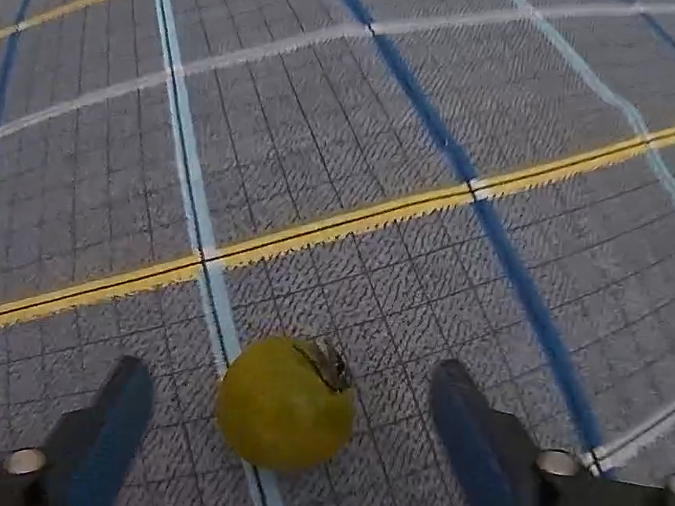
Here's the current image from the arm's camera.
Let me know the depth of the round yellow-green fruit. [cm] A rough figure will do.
It's about 11 cm away.

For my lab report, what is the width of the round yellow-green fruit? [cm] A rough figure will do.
About 4 cm, judging by the image.

